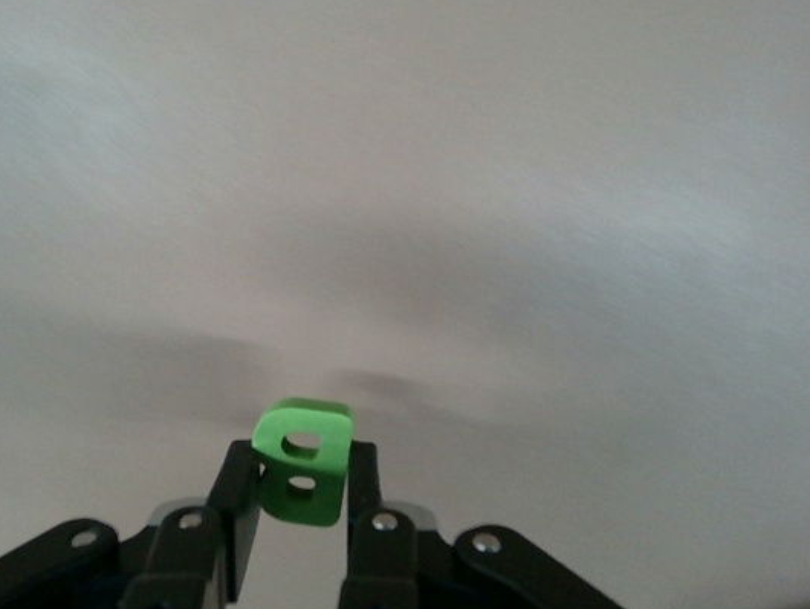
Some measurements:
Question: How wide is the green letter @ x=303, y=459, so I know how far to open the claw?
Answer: 2.2 cm, roughly.

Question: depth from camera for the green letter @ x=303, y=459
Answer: 14.4 cm.

